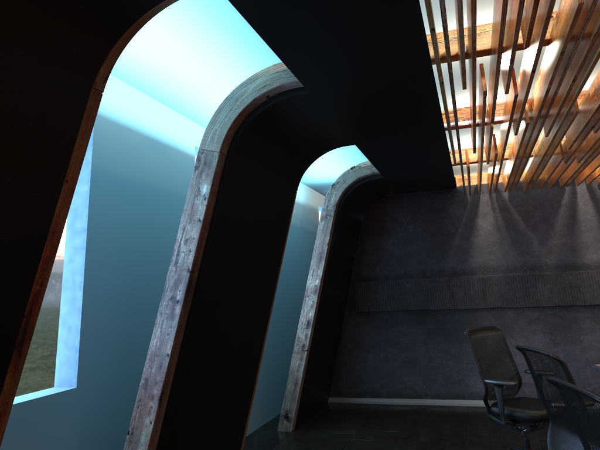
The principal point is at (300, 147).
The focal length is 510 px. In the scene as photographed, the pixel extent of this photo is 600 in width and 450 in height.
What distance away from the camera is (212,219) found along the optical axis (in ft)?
12.2

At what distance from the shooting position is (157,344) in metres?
3.50

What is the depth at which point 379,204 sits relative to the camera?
27.0ft

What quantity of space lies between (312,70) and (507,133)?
7.15 ft

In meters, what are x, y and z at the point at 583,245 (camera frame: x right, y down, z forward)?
(3.97, 1.37, 7.20)

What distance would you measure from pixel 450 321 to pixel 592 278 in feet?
6.60

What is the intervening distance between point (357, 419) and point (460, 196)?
3.48 m

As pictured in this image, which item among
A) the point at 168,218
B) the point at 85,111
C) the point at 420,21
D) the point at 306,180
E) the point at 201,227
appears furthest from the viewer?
the point at 306,180

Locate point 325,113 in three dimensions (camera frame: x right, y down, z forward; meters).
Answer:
(0.21, -0.28, 4.17)

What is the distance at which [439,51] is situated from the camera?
3.19m

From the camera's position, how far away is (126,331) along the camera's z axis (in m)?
4.30

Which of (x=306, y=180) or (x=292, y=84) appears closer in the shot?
(x=292, y=84)

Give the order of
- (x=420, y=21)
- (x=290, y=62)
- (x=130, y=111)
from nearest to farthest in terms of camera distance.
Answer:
(x=420, y=21), (x=290, y=62), (x=130, y=111)

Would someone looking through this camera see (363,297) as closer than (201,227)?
No

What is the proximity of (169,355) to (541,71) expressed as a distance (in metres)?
3.23

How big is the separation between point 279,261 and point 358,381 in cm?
373

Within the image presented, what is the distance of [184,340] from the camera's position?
3565 millimetres

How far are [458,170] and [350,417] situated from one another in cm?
442

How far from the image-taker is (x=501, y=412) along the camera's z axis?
177 inches

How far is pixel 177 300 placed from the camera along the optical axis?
3.53m

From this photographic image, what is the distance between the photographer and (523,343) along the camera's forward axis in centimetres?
714

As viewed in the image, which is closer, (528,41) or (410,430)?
(528,41)

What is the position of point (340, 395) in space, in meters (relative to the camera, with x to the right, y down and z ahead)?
(0.61, 3.73, 7.73)
